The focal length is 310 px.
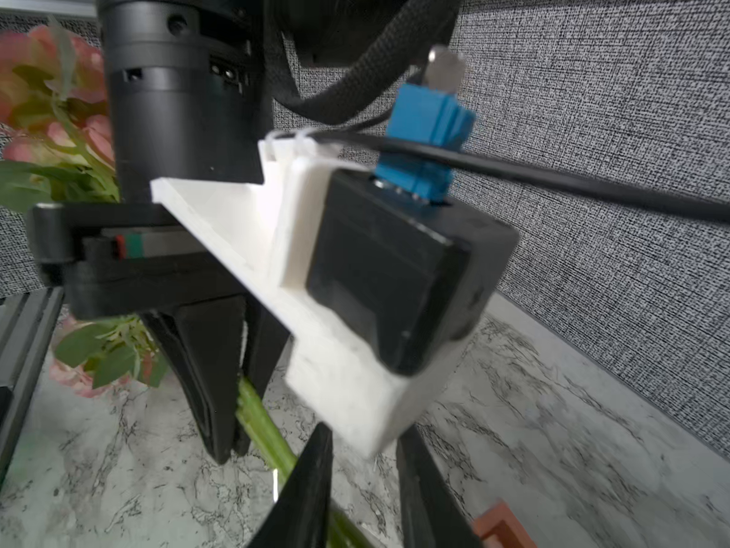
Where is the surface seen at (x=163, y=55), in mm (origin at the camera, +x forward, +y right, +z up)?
(89, -60, 60)

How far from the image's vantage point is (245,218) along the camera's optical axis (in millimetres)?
76

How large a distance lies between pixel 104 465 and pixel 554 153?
732mm

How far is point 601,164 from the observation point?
45.8cm

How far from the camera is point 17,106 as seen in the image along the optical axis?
0.173 m

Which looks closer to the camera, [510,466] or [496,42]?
[510,466]

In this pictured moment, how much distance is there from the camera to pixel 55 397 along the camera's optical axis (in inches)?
15.10

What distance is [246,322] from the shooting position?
0.375 feet

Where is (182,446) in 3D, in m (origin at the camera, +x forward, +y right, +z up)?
(0.348, -0.204, -0.180)

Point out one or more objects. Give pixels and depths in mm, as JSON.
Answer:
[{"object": "orange tape", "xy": [503, 529], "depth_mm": 260}]

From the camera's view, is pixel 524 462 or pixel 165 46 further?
pixel 524 462

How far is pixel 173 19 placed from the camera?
9.0 cm

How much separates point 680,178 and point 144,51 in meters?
0.558

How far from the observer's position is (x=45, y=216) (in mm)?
69

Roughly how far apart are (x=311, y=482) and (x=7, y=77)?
25.0 centimetres

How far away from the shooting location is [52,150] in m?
0.182

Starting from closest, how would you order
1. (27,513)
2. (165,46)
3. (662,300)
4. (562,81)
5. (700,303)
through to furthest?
1. (165,46)
2. (27,513)
3. (700,303)
4. (662,300)
5. (562,81)

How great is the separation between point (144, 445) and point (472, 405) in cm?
39.8
